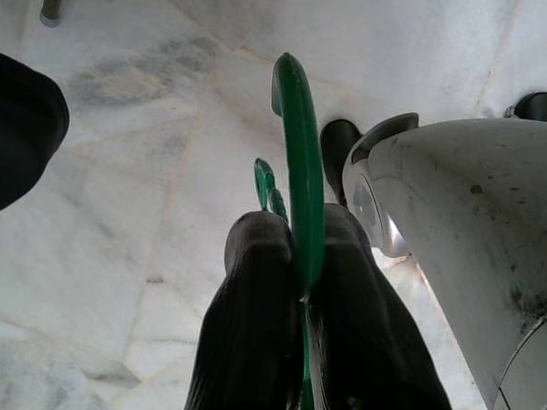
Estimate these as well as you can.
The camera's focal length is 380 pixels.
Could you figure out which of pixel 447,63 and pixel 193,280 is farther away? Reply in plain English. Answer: Pixel 193,280, by depth.
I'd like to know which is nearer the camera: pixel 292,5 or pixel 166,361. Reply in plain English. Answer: Pixel 292,5, I think.
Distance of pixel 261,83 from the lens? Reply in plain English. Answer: The camera is 58.9 cm from pixel 261,83.
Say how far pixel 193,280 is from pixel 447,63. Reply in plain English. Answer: About 55.6 cm apart.
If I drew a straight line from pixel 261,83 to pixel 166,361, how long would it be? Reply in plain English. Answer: The distance is about 56.2 cm.
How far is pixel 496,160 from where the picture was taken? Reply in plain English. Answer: About 13.7 cm.
